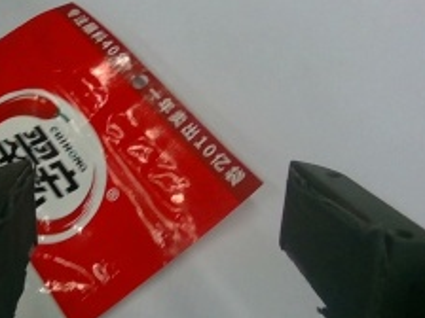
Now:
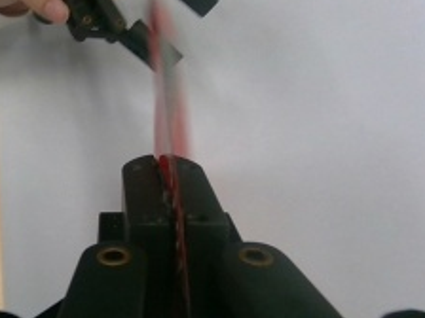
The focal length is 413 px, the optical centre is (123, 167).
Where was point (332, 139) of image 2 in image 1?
[173, 52]
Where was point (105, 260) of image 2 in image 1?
on the gripper
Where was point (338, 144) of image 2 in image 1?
[182, 57]
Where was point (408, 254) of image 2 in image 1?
hidden
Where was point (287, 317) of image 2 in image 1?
on the gripper
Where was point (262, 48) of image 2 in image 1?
out of view
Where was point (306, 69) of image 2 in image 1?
out of view
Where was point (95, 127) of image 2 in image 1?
out of view
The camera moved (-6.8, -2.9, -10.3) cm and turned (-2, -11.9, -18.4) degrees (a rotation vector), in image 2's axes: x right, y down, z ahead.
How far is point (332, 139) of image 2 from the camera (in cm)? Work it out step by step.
Same point in image 1: (173, 52)
Lens distortion: small
Corrected for the turn = (173, 52) rotated by (2, 11.9, 18.4) degrees = (303, 67)
Disparity in y = 67 − 139 = -72 px
Pixels from centre = 67 − 167 = -100 px
Depth = (focal length × move down − pixels from centre × move ahead) / disparity = (413 × (-2.9) − (-100) × (-10.3)) / (-72) = (-1197.7 − 1030) / (-72) = -2227.7 / (-72) = 30.9 cm
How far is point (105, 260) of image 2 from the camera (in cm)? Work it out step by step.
Same point in image 1: it moves with the camera, so can't triangulate
Depth ≈ 7.2 cm
